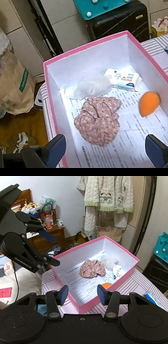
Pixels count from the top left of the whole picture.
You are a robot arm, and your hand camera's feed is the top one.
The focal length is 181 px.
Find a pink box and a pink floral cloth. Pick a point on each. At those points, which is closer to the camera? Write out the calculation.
Pink box: at (87, 48), depth ≈ 39.2 cm
Pink floral cloth: at (99, 120), depth ≈ 35.3 cm
Depths: 35.3 < 39.2
Closer: pink floral cloth
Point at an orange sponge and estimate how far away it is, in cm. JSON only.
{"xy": [148, 105], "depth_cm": 35.9}
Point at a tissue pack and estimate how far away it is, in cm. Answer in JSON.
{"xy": [123, 79], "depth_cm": 41.8}
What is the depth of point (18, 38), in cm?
111.4
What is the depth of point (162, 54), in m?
0.48
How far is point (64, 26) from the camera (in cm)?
106.5
